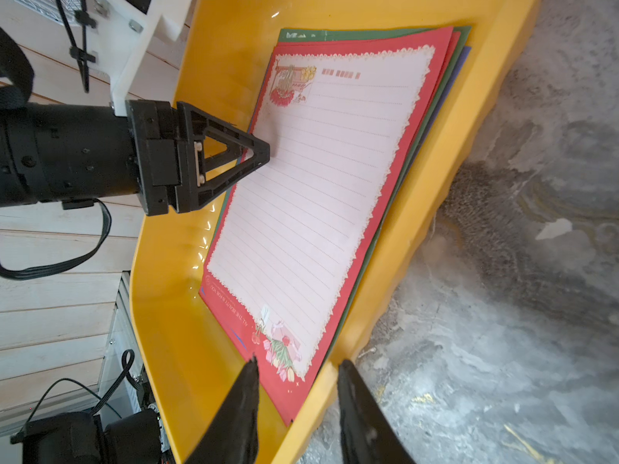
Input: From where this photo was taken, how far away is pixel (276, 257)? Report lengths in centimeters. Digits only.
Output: 21.9
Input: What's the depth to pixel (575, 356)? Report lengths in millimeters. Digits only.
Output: 114
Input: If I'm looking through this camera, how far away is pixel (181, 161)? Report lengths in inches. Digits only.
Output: 6.2
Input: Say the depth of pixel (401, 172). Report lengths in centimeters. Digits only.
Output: 15.6
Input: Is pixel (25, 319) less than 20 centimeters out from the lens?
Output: No
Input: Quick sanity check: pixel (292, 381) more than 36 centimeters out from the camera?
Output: No
